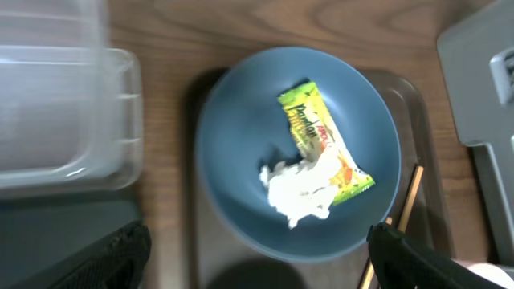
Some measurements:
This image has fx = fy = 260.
Say whether the brown tray at [217, 251] is left of the gripper. (yes/no)
=> yes
Does the extended centerline of the gripper come within 3 centimeters of the bowl at [243, 141]? (yes/no)
=> no
Determine if the end effector, advanced 8 centimeters along its pointing direction, would still be short of the bowl at [243, 141]. (yes/no)
=> yes
